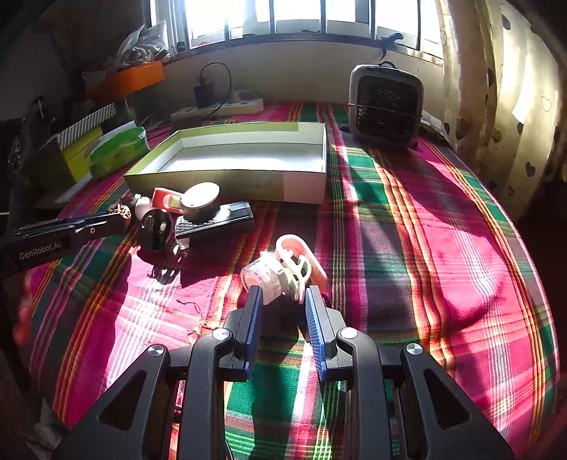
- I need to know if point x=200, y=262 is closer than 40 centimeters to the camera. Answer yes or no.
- Yes
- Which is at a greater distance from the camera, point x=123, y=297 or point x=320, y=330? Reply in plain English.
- That would be point x=123, y=297.
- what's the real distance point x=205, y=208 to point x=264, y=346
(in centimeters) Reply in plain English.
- Estimated: 11.9 centimeters.
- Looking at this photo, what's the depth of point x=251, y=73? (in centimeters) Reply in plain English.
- That's 49.6 centimeters.
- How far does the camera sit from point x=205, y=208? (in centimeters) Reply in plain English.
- Somewhere near 17.5 centimeters.
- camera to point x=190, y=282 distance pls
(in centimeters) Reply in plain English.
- It's 15.3 centimeters away.
